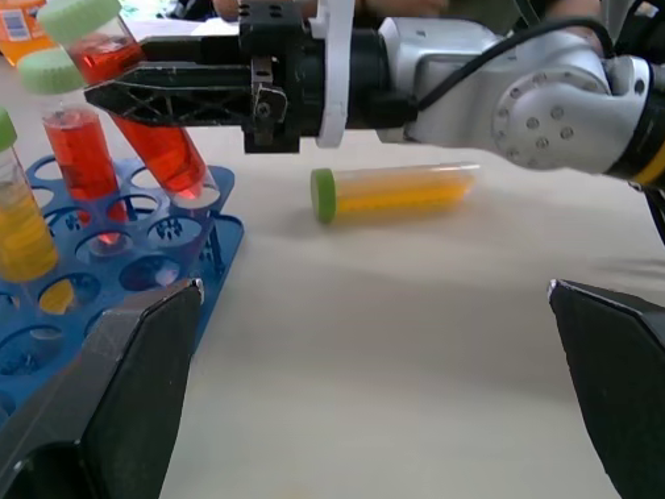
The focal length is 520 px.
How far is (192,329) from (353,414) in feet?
0.529

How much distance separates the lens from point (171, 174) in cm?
28.8

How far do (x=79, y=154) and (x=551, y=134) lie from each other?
9.91 inches

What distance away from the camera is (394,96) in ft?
0.814

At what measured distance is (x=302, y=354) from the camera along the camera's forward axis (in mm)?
270

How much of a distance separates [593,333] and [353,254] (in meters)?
0.250

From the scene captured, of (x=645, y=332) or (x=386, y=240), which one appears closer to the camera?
(x=645, y=332)

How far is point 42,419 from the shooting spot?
0.060 metres

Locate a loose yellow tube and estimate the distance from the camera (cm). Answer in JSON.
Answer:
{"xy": [395, 191], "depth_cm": 36.5}

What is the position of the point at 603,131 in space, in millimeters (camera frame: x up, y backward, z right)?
(56, -246, 128)

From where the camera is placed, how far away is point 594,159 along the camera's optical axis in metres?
0.257

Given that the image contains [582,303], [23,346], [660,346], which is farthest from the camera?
[23,346]

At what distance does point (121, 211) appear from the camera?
30.9cm

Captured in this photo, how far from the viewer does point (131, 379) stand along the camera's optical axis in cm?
6.8

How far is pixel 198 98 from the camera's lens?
0.795 feet

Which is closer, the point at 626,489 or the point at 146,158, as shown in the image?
the point at 626,489

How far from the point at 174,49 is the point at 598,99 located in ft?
0.664

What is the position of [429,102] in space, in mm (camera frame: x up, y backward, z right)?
(71, -252, 47)

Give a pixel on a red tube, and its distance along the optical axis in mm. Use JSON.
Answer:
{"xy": [69, 136], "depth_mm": 287}
